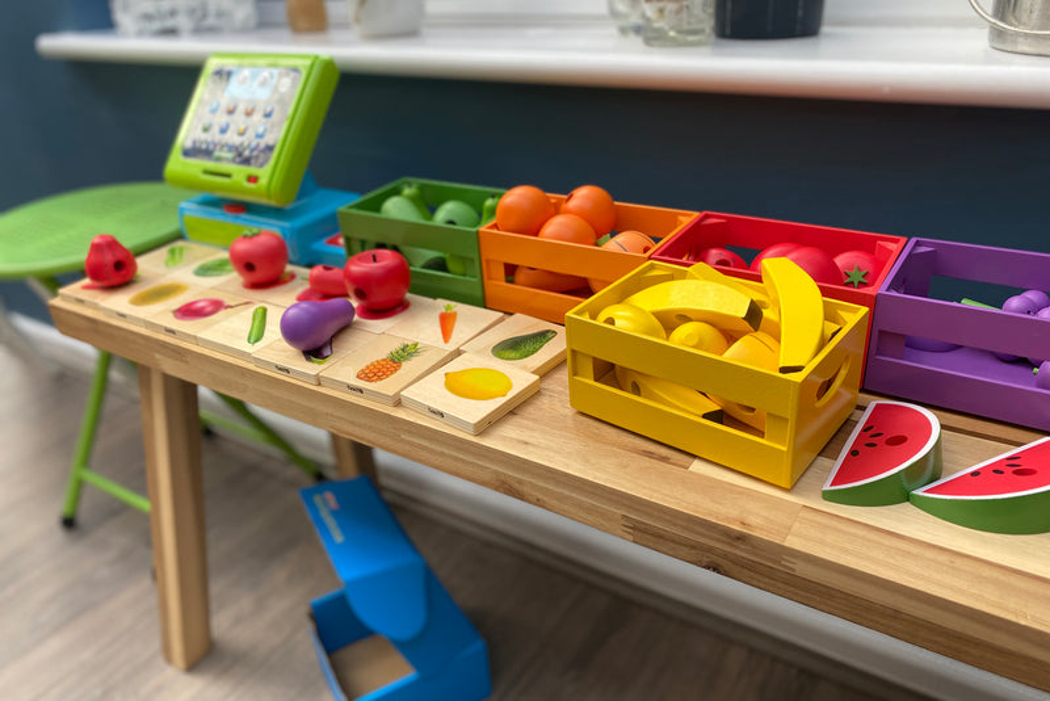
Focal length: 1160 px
Which of the green crate located at (421, 235) and the red tomato located at (803, 260) is at the front, depth-wise? -> the red tomato
What would a ruler say the orange crate located at (565, 260) is, lengthwise? -> 0.171 m
Identify whichever of the watermelon slice wooden toy located at (886, 456) and the orange crate located at (565, 260) lies farther from the camera. -> the orange crate
Report the longest visible dimension of the yellow crate located at (721, 377). -> 0.173 m
